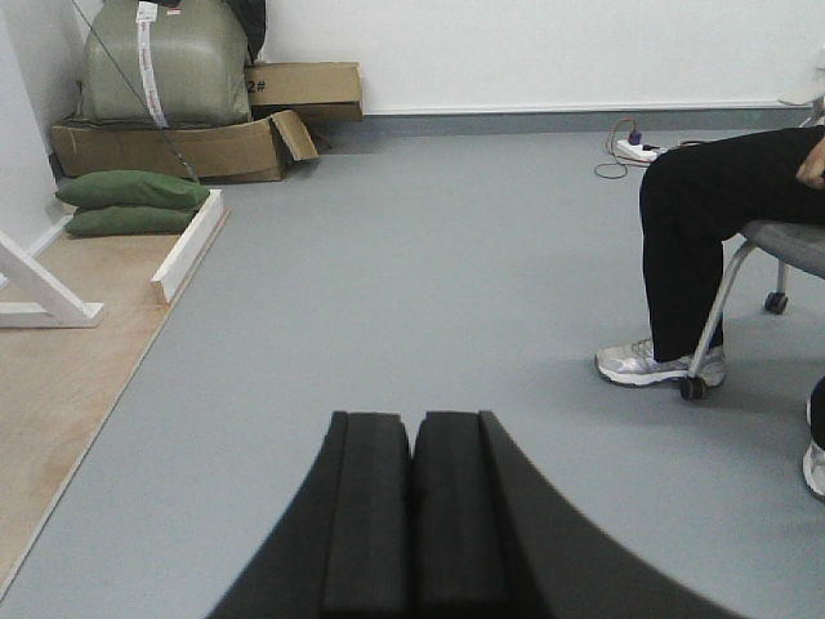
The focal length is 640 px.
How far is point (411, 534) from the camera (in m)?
0.10
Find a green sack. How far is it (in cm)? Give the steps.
Location: (98, 190)
Opposite edges: (131, 203), (132, 170)
Apparent span = sqrt((132 - 131)^2 + (203 - 170)^2) = 33 px
Real span: about 11.7 cm
Depth = focal length * real span / apparent span = 640 * 11.7 / 33 = 226.9 cm
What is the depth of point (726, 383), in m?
1.52
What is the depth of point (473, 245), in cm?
214.0
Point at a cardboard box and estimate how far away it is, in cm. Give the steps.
Location: (255, 151)
Opposite edges: (58, 156), (313, 144)
Apparent span = sqrt((313 - 58)^2 + (156 - 144)^2) = 255 px
Real span: about 102.3 cm
Depth = focal length * real span / apparent span = 640 * 102.3 / 255 = 256.8 cm
